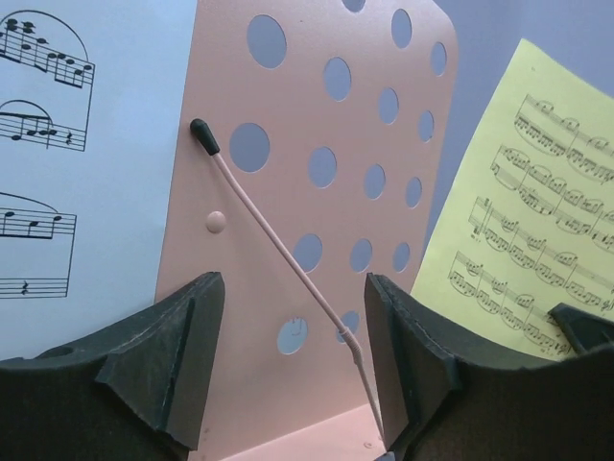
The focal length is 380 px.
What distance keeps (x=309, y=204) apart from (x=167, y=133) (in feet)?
0.244

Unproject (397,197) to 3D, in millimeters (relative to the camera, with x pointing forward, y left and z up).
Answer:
(233, -54, 23)

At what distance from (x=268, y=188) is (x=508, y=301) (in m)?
0.242

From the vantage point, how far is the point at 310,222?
0.183 meters

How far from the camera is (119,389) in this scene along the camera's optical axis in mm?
67

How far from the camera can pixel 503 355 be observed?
69 millimetres

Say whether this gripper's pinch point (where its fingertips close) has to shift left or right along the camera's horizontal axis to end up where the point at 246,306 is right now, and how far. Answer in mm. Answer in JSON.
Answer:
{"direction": "left", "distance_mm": 22}

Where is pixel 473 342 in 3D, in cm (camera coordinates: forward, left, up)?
(7.9, -3.5, -2.3)

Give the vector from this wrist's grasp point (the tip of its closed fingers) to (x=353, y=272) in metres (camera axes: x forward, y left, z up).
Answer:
(0.064, -0.031, -0.002)

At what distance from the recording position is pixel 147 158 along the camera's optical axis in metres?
0.125

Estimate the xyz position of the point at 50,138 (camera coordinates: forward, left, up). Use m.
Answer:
(0.106, 0.074, 0.028)

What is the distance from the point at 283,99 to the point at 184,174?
5.5 centimetres

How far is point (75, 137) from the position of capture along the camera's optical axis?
11.0 cm

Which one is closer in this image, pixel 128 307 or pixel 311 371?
pixel 128 307

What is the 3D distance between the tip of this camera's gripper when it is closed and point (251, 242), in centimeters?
2.7

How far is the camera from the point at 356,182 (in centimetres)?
20.3

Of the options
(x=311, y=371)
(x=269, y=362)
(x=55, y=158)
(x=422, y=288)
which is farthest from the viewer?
(x=422, y=288)

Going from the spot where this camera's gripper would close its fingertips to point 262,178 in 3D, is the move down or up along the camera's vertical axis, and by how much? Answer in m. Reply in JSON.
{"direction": "up", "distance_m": 0.043}

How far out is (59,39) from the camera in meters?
0.104

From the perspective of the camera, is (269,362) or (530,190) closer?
(269,362)

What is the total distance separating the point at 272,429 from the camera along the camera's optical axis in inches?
7.56

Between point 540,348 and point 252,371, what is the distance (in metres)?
0.258

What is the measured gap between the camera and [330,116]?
0.182m

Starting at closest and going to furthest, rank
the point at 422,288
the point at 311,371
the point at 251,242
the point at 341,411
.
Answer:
1. the point at 251,242
2. the point at 311,371
3. the point at 341,411
4. the point at 422,288

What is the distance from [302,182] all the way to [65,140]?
9.6 centimetres

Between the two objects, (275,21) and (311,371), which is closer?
(275,21)

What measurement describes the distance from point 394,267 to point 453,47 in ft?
0.499
